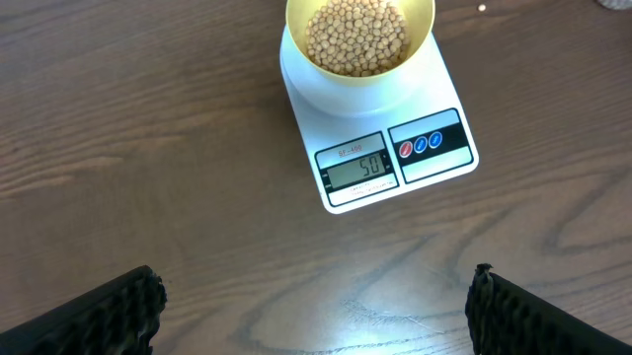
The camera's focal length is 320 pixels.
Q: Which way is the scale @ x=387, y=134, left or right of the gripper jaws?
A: right
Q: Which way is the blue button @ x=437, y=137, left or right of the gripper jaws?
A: right
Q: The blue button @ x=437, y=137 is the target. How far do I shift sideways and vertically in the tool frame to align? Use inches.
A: 4.4 inches to the right, then 1.0 inches down
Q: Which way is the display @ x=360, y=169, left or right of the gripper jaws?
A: right
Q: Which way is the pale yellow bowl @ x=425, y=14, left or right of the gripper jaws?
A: right
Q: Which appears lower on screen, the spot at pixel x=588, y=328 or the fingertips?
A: the spot at pixel x=588, y=328
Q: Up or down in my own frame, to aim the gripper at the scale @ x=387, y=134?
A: down
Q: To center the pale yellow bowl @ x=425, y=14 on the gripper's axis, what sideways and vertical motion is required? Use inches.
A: 3.4 inches to the right, then 3.1 inches up
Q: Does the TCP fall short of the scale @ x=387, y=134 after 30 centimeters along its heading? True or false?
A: false
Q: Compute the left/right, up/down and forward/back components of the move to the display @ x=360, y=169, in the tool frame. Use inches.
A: 1.6 inches to the right, then 2.1 inches down, then 8.1 inches forward
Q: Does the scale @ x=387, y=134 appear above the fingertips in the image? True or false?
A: true
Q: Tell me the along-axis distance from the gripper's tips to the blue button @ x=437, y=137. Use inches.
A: 8.5 inches
